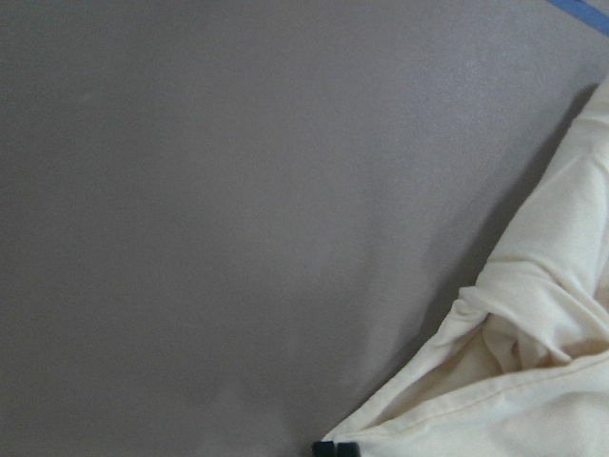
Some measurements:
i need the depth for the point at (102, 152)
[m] 0.160 meters
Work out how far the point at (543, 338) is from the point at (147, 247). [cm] 14.1 centimeters
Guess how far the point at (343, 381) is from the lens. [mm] 168 millimeters
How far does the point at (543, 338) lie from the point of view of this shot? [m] 0.150 meters
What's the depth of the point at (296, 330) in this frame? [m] 0.167 meters
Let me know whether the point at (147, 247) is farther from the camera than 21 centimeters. nope
